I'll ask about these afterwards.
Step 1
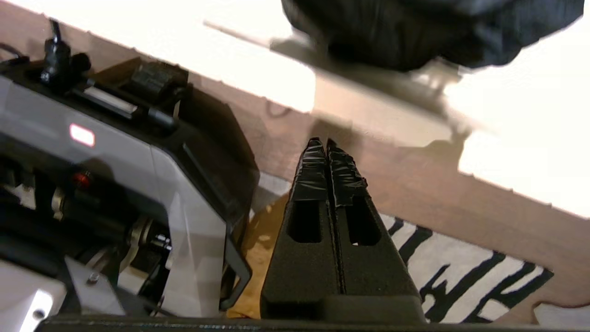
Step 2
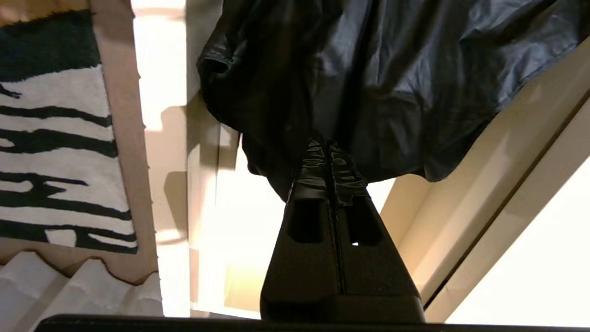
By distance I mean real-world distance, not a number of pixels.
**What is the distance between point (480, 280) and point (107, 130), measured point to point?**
66.6 centimeters

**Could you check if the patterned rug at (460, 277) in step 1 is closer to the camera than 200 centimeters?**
yes

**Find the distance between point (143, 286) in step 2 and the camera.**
86.7 centimeters

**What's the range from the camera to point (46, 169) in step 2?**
65.2 centimeters

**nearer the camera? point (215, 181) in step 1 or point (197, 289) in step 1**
point (215, 181) in step 1

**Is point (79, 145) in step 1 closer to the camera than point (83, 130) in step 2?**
yes

